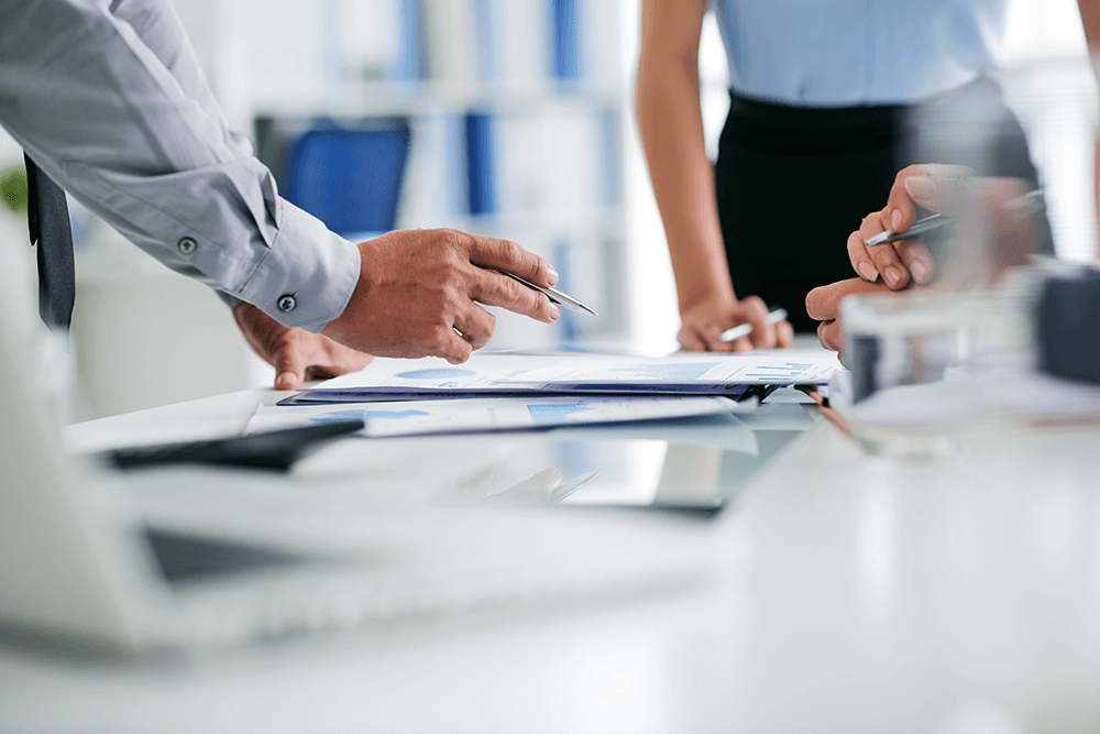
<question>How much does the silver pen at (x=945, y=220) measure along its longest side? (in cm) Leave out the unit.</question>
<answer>12.7</answer>
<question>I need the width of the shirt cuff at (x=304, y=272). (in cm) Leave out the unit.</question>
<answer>8.0</answer>
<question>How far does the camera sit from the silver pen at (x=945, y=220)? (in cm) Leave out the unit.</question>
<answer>83.5</answer>
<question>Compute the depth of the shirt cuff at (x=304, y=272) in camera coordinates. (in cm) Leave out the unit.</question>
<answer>95.8</answer>
